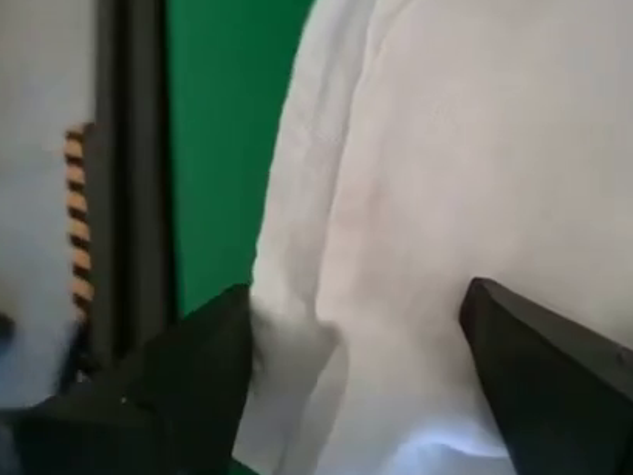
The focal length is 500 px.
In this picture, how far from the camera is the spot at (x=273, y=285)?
4.2 inches.
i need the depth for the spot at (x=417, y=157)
4.6 inches.
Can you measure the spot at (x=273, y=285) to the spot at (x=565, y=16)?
3.8 inches.
